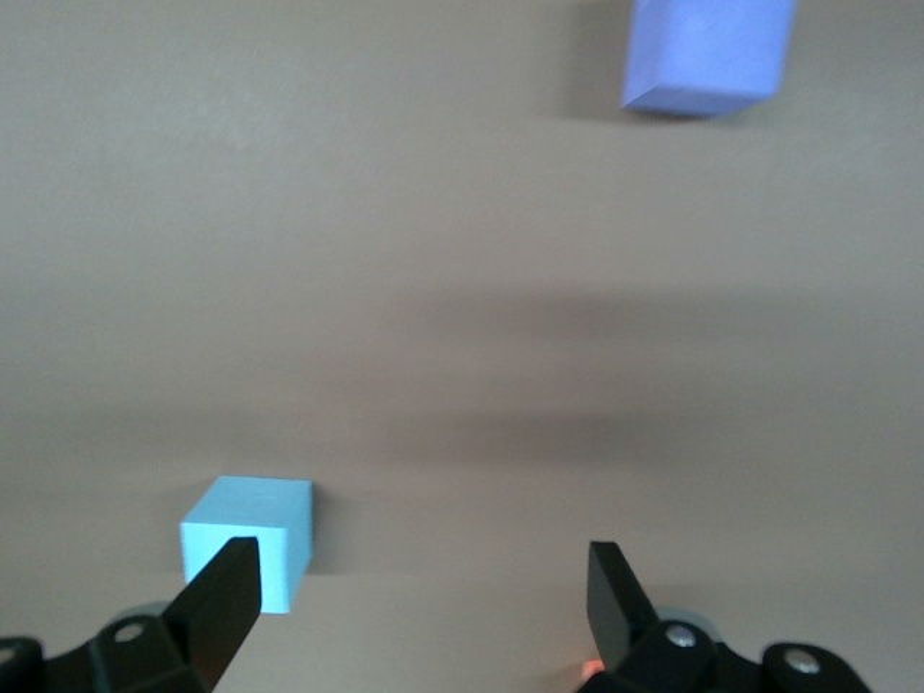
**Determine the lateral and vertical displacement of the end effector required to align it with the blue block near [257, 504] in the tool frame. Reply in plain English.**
To center the blue block near [257, 504] on the tool axis, the gripper moves 0.12 metres to the left and 0.06 metres down.

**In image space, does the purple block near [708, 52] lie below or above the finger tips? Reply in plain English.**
In the image, the purple block near [708, 52] is above the finger tips.

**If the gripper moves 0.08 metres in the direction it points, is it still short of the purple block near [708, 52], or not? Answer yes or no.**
yes

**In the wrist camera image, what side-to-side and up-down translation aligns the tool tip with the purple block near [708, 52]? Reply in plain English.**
Correction is 0.13 metres to the right and 0.19 metres up.

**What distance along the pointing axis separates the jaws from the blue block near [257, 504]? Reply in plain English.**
The blue block near [257, 504]: 0.18 metres.

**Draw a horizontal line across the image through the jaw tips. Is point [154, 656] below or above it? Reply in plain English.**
Point [154, 656] appears below the jaw tips in the image.

